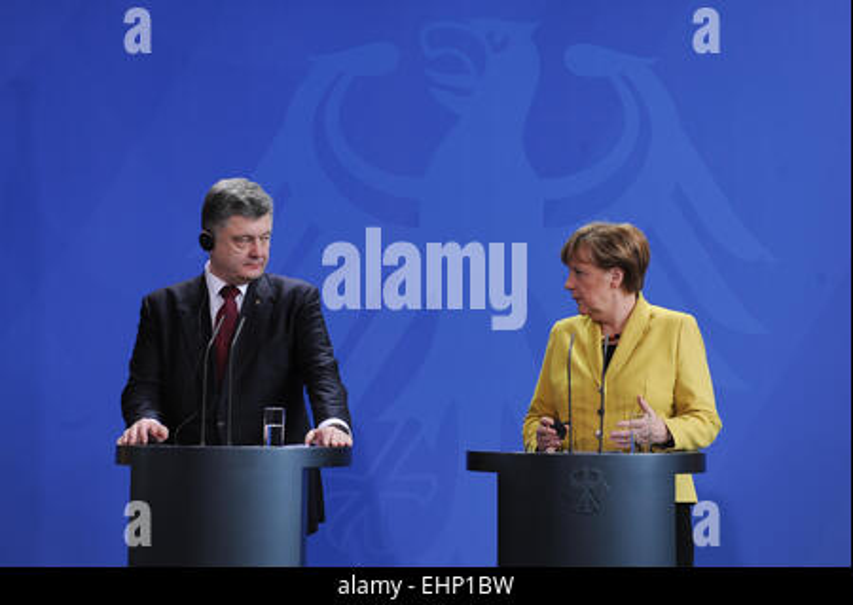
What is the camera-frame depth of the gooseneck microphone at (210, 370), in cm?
663.3
